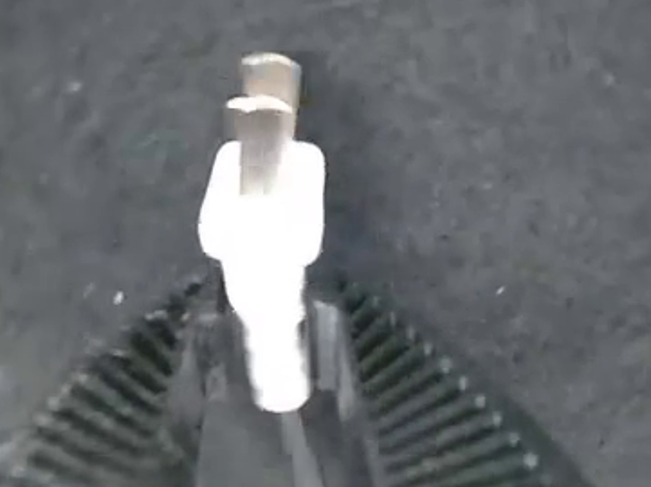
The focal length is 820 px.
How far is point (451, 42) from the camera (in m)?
0.107
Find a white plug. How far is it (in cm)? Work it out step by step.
Position in the image: (262, 215)
Opposite edges: (198, 230), (321, 235)
Span in pixels = sqrt((321 - 198)^2 + (235 - 230)^2) = 123 px
Real span ≈ 1.6 cm
Depth = focal length * real span / span in pixels = 820 * 1.6 / 123 = 10.7 cm
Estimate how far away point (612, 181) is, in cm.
11.6
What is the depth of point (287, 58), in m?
0.108
